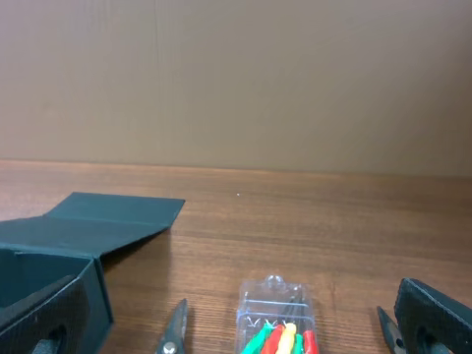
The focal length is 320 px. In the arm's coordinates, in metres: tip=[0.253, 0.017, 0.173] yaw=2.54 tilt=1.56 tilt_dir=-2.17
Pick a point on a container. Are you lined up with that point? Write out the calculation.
Container: pixel (20, 261)
Where the gripper would land, going straight down: below the image
Error right in the image ≈ -0.203 m
Error up in the image ≈ 0.154 m
Image right, in the arm's axes = (cos(yaw), sin(yaw)) = (cos(2.54), sin(2.54)) = (-0.824, 0.566)
Image up, in the arm's axes = (-sin(yaw), cos(yaw)) = (-0.566, -0.824)
Move = error right × image right + error up × image up = -0.203 × (-0.824, 0.566) + 0.154 × (-0.566, -0.824) = (0.080, -0.242) m
New position = tip + move = (0.253, 0.017) + (0.080, -0.242) = (0.333, -0.225) m
Distance to move = √(0.080² + (-0.242)²) = 0.255 m
Lined up (within 0.02 m)? 0.255 ≥ 0.02, so no
